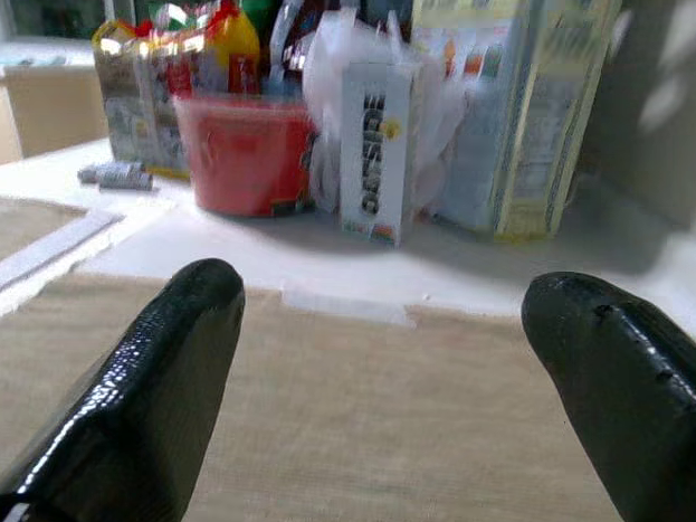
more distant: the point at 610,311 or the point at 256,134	the point at 256,134
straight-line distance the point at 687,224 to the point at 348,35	24 centimeters
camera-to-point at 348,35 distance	27 centimeters
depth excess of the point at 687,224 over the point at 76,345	9 centimeters
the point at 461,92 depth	30 centimeters
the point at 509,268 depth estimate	29 centimeters
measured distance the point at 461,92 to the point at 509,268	12 centimeters
